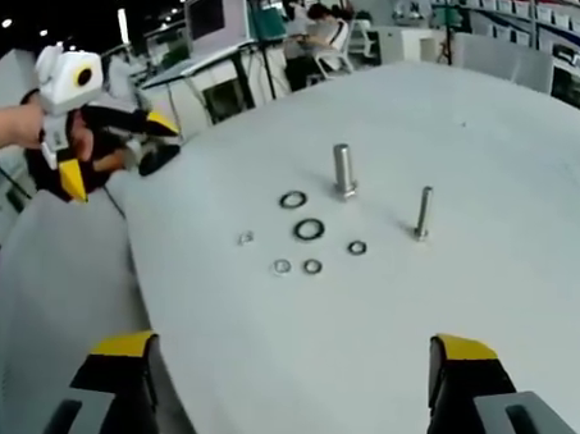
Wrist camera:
- What's the distance to the washers at pixel (307, 229) from the camera position? Round it.
- Roughly 30 centimetres.
- For the point at (281, 379) and the point at (414, 112), which is farther from the camera?
- I think the point at (414, 112).
- Give an estimate of the distance between the washers at pixel (307, 229) and the point at (489, 242). Round it.
- About 20 centimetres, straight-line.
- How far does the camera sit from the point at (489, 242)? Round it.
- The point at (489, 242) sits about 23 centimetres away.
